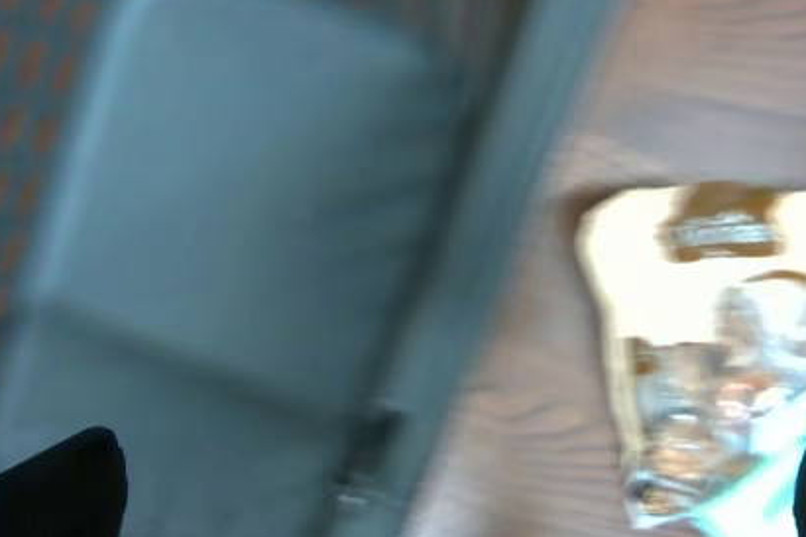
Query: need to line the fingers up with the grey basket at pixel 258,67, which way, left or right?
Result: left
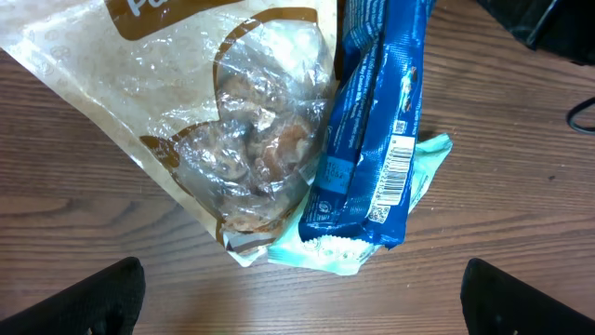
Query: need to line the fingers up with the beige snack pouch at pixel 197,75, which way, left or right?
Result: left
